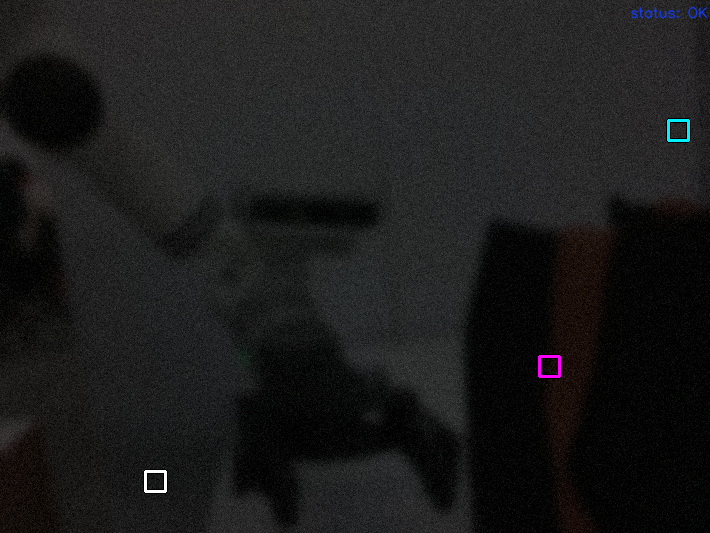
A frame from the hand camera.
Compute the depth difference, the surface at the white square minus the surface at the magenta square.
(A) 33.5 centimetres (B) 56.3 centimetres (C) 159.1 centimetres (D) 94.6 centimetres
(B)
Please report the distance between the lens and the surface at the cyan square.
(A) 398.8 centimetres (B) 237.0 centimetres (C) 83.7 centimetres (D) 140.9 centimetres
(C)
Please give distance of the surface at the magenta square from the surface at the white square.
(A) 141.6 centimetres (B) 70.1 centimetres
(B)
